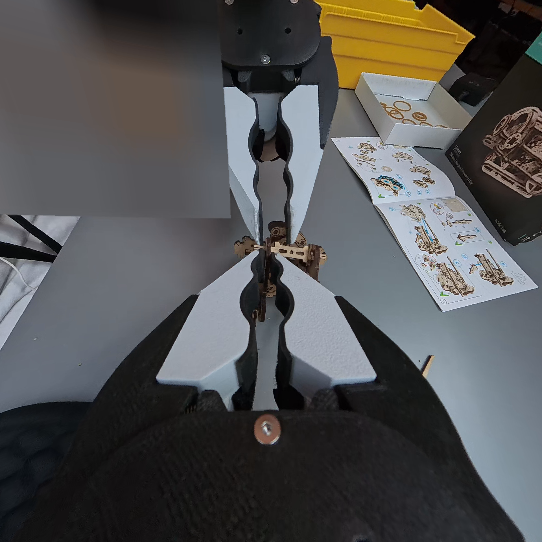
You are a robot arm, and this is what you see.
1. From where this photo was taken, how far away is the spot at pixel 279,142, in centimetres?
16.5 centimetres
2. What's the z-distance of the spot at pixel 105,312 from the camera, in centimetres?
19.2 centimetres
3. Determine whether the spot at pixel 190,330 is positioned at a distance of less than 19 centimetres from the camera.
yes
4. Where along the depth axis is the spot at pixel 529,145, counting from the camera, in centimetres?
27.2 centimetres
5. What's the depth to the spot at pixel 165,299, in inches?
8.1 inches
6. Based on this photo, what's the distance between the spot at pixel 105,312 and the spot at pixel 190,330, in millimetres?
160 millimetres
